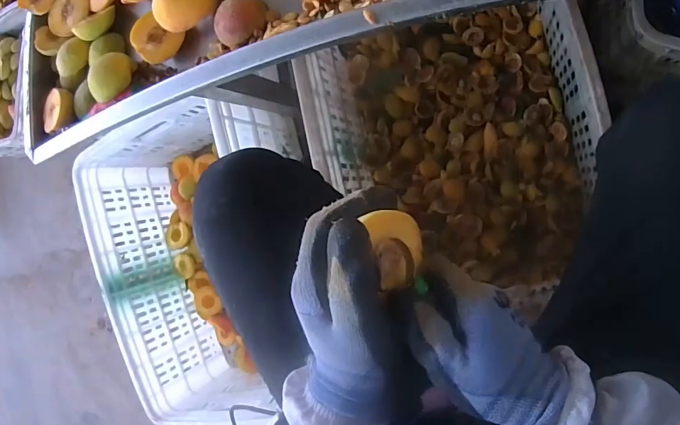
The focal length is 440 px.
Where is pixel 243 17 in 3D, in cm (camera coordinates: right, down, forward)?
(-9.6, -19.5, 39.7)

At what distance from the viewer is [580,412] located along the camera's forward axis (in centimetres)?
22.2

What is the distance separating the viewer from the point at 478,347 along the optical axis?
23.4 cm

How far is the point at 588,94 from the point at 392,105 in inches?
12.59

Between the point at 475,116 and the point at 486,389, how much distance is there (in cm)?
48.6

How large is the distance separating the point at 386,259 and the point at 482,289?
0.062 meters

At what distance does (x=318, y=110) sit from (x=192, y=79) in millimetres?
199

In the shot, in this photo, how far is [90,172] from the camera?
74.4 cm

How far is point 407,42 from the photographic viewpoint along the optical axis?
0.657 m

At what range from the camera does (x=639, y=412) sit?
0.227 metres

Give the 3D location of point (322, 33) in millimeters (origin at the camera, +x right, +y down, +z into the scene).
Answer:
(-15, -151, 347)

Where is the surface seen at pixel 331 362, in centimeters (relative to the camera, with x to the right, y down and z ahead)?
(-0.5, 9.0, 25.2)

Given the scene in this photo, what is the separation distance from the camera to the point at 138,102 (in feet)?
1.384

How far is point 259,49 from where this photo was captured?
1.199 feet

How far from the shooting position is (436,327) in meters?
0.240

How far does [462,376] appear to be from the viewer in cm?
23.3

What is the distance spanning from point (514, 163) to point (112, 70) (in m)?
0.558
